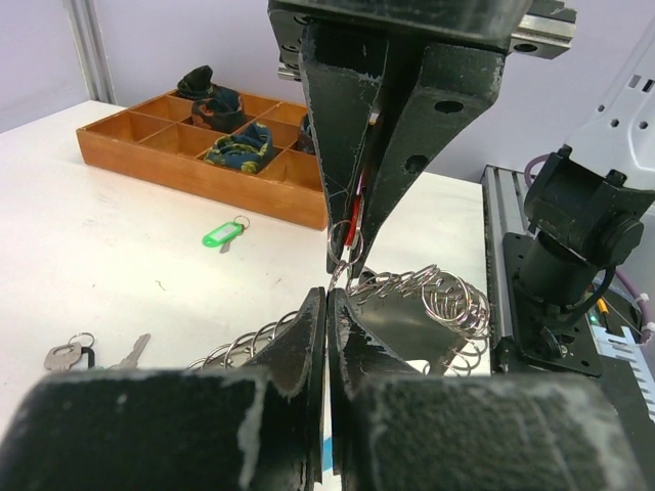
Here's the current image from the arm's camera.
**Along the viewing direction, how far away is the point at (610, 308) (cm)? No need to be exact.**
Close to 41 cm.

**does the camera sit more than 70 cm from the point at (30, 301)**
no

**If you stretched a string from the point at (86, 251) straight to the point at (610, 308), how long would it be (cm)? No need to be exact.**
I'd say 54 cm.

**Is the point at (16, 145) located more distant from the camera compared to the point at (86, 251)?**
yes

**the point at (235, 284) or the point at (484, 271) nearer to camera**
The point at (235, 284) is nearer the lens.

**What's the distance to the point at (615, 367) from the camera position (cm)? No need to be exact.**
Estimated at 35 cm.

